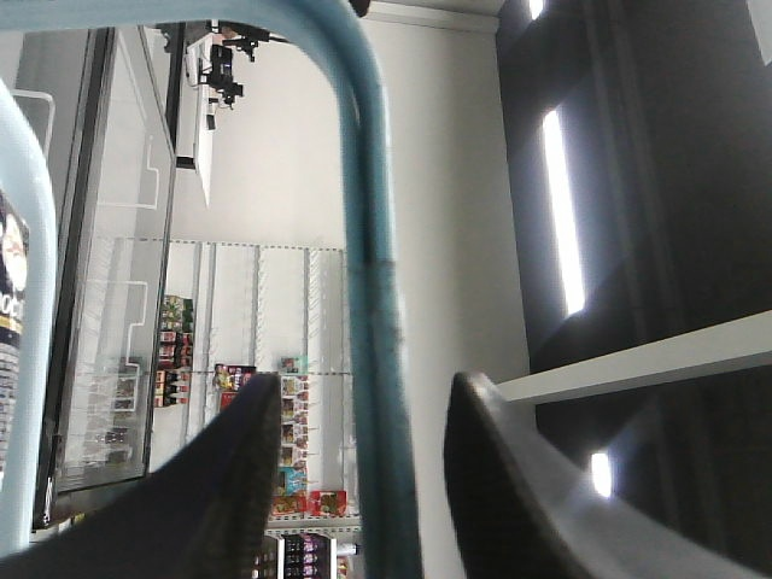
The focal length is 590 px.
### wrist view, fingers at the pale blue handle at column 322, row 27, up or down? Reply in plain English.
Up, as the camera sees it.

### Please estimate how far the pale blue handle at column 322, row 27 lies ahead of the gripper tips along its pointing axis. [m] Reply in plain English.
About 0.031 m.

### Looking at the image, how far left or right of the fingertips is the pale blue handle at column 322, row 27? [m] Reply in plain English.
Close to 0.010 m to the left.

